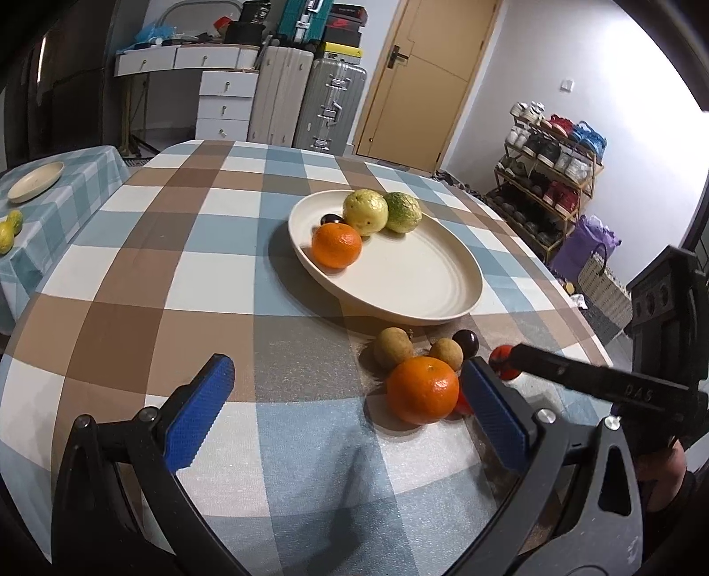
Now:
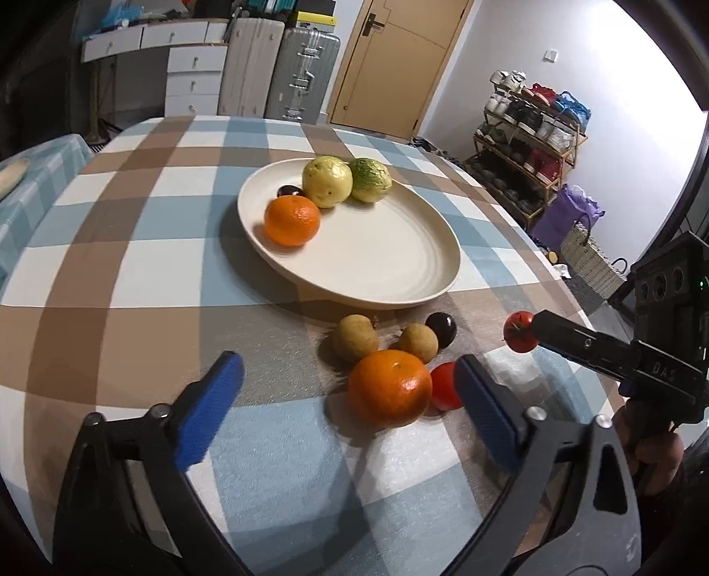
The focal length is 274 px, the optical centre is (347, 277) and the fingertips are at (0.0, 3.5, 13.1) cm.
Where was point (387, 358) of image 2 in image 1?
[421, 362]
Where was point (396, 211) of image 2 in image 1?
[425, 241]
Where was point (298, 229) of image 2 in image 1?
[344, 253]
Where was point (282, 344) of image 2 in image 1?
[328, 351]
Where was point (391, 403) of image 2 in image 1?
[426, 399]
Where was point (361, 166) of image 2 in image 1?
[395, 199]
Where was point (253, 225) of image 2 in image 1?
[301, 247]
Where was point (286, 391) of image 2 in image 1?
[331, 390]
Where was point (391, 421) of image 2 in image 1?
[425, 415]
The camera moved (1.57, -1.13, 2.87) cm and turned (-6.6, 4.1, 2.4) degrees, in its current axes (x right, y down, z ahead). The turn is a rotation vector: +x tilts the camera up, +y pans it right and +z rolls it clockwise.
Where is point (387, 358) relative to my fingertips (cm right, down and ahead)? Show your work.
Same point in image 1: (421, 362)
Lens distortion: small
With the camera's turn undone = (421, 362) rotated by (6.6, -4.1, -2.4) degrees = (401, 325)
Shift in y = 325 - 358 = -33 px
Pixels from centre = 325 - 277 = 48 px
Depth = (focal length * move down - pixels from centre * move ahead) / shift = (274 * (-1.13) - 48 * 2.87) / (-33) = (-309.62 - 137.76) / (-33) = -447.38 / (-33) = 13.6 cm
Right of the camera ~ 2.1 cm
Down from the camera ~ 4.2 cm
Offset = (right, down, depth) - fingertips = (2.1, 4.2, 13.6) - (0.0, 3.5, 13.1) = (2.1, 0.7, 0.5) cm
Between the fingers? maybe
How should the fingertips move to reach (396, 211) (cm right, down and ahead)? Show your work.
Same point in image 1: (425, 241)
Lens distortion: small
With the camera's turn undone = (425, 241) rotated by (6.6, -4.1, -2.4) degrees = (403, 206)
Shift in x = 403 - 396 = 7 px, too small to triangulate
Depth ~ 32.5 cm
Right of the camera ~ 6.1 cm
Down from the camera ~ -8.2 cm
Offset = (right, down, depth) - fingertips = (6.1, -8.2, 32.5) - (0.0, 3.5, 13.1) = (6.1, -11.7, 19.4) cm
Between the fingers? no
